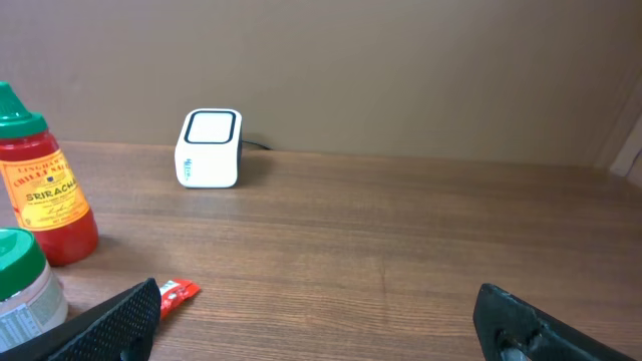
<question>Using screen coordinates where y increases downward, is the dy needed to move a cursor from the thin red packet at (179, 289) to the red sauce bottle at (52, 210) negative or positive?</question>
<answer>Negative.</answer>
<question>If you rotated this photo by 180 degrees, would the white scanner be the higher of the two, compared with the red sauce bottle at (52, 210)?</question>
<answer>No.</answer>
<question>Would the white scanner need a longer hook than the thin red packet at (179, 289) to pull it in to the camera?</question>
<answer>Yes.</answer>
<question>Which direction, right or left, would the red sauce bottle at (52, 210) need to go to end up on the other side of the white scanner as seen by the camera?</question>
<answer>Right.</answer>
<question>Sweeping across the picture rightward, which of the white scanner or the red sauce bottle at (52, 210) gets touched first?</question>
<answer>The red sauce bottle.</answer>
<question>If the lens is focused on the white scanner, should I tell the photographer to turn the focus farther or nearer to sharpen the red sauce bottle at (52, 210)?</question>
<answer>Nearer.</answer>
